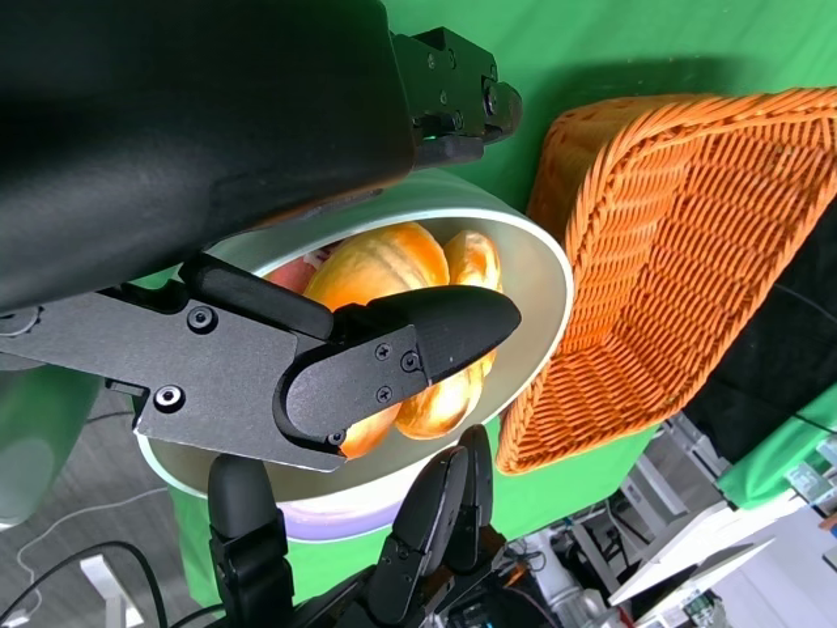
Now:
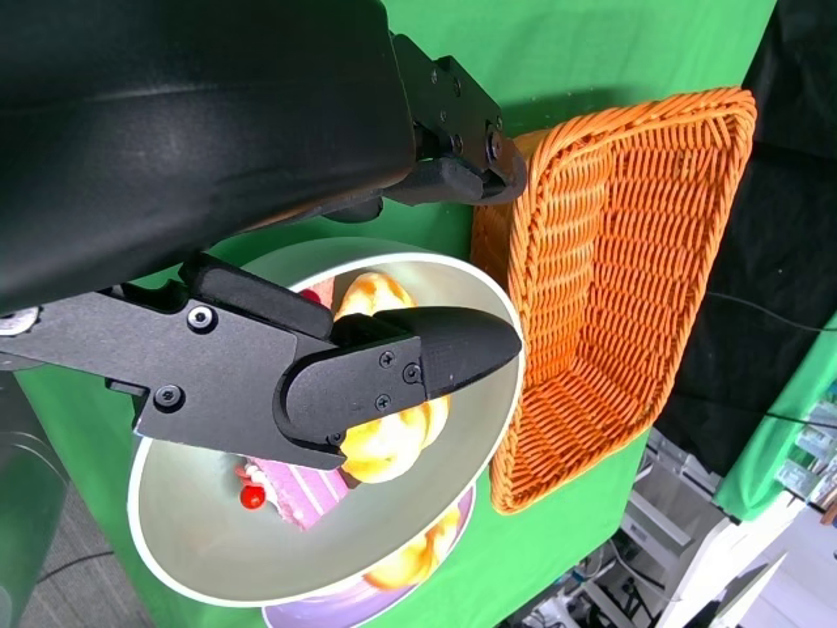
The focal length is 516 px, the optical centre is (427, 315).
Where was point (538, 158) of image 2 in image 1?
[617, 144]
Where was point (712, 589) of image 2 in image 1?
[692, 558]
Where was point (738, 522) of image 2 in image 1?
[735, 508]
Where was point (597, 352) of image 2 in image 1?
[633, 333]
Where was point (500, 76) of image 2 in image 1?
[598, 31]
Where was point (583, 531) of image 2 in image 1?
[580, 490]
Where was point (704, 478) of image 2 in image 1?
[712, 460]
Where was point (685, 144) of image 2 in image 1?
[788, 139]
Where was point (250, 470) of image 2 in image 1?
hidden
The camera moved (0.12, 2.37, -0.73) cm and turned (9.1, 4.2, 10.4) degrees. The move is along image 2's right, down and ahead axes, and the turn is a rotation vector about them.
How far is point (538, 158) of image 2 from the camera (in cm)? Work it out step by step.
In image 1: (617, 144)
Lens distortion: small
Corrected for the turn = (617, 144) rotated by (-9.1, -4.2, -10.4) degrees = (544, 208)
Disparity in y = 208 - 158 = 50 px
Pixels from centre = 208 - 315 = -107 px
Depth = (focal length × move down - pixels from centre × move ahead) / disparity = (516 × 2.37 - (-107) × (-0.73)) / 50 = (1222.92 - 78.11) / 50 = 1144.81 / 50 = 22.9 cm
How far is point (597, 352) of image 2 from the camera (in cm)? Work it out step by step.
In image 1: (633, 333)
Lens distortion: small
Corrected for the turn = (633, 333) rotated by (-9.1, -4.2, -10.4) degrees = (600, 380)
Disparity in y = 380 - 352 = 28 px
Pixels from centre = 380 - 315 = 65 px
Depth = (focal length × move down - pixels from centre × move ahead) / disparity = (516 × 2.37 - 65 × (-0.73)) / 28 = (1222.92 - (-47.45)) / 28 = 1270.37 / 28 = 45.4 cm
